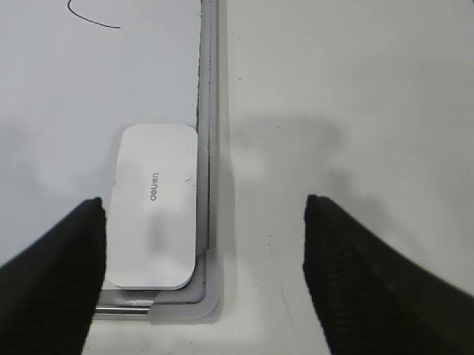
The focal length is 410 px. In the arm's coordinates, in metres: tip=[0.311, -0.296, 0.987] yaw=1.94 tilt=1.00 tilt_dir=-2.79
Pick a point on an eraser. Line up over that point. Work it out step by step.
Eraser: at (153, 206)
Spot straight below the gripper: (194, 328)
Offset right in the picture ≈ -0.029 m
Offset up in the picture ≈ 0.075 m
Picture right, in the arm's axes = (cos(yaw), sin(yaw)) = (cos(1.94), sin(1.94)) = (-0.361, 0.933)
Picture up, in the arm's axes = (-sin(yaw), cos(yaw)) = (-0.933, -0.361)
Move = offset right * picture right + offset up * picture up = -0.029 * (-0.361, 0.933) + 0.075 * (-0.933, -0.361) = (-0.060, -0.054) m
New position = tip + move = (0.311, -0.296) + (-0.060, -0.054) = (0.251, -0.350) m
Length of the move = sqrt((-0.060)^2 + (-0.054)^2) = 0.081 m
Lined up already (within 0.02 m)? 0.081 >= 0.02, so no
